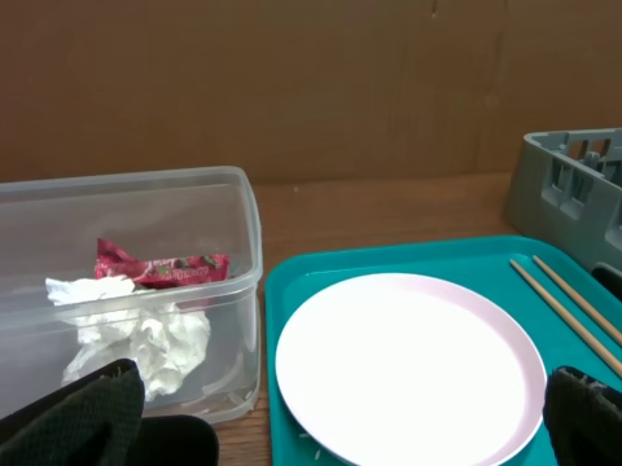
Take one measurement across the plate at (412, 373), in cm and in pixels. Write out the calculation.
True size ≈ 18.3 cm
Opposite edges: (275, 369), (544, 369)
Apparent size = 544 - 275 = 269 px
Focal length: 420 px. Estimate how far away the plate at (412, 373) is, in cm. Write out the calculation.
Distance from the camera = focal length * true size / apparent size = 420 * 18.3 / 269 = 28.6 cm
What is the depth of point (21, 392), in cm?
22.4
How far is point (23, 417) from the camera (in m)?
0.066
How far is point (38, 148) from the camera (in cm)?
54.5
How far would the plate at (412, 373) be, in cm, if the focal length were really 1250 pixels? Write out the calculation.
Distance from the camera = focal length * true size / apparent size = 1250 * 18.3 / 269 = 85.0 cm
